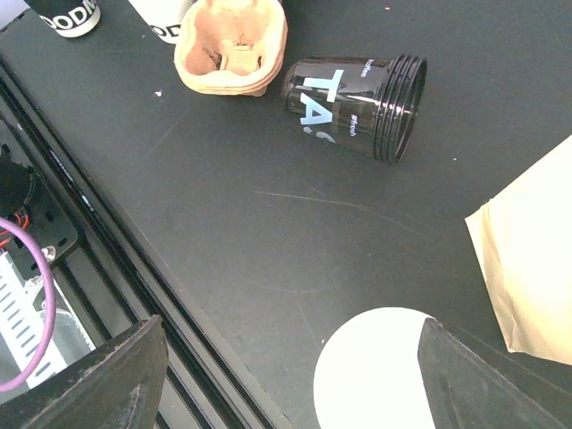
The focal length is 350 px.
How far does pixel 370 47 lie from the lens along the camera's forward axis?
0.367 m

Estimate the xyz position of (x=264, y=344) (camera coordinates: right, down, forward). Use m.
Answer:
(-0.015, 0.112, 0.303)

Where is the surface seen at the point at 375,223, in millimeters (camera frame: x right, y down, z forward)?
(84, 7, 316)

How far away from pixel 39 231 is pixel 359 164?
0.331 m

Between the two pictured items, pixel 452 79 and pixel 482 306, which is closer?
pixel 482 306

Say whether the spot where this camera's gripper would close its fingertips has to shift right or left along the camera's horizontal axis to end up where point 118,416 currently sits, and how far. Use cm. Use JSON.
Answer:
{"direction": "left", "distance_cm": 4.0}

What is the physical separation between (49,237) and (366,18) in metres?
0.407

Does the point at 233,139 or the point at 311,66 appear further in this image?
the point at 233,139

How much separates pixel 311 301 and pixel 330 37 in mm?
281

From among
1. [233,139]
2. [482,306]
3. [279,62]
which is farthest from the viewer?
[233,139]

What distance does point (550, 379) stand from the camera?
0.263 metres

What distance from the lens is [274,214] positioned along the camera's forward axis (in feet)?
1.094

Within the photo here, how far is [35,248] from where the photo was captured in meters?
0.324

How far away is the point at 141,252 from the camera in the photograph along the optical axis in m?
0.347

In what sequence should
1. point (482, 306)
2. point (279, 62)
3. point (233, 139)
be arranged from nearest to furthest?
point (482, 306) < point (279, 62) < point (233, 139)

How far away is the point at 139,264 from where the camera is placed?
34.4 centimetres

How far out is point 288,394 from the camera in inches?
11.37

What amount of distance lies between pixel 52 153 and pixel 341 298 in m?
0.360

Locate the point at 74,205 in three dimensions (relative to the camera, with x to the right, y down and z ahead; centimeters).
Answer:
(-21.9, -1.1, 36.6)

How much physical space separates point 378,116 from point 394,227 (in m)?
0.102

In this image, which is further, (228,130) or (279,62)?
(228,130)

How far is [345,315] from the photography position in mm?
299

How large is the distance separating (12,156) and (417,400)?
46.3cm

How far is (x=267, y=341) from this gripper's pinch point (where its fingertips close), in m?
0.222

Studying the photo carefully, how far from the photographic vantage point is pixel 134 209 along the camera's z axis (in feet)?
1.177

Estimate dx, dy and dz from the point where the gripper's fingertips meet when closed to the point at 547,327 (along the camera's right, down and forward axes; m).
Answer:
(0.155, 0.033, 0.111)

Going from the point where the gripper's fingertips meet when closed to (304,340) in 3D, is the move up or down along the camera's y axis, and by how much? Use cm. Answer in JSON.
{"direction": "down", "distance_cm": 7.3}
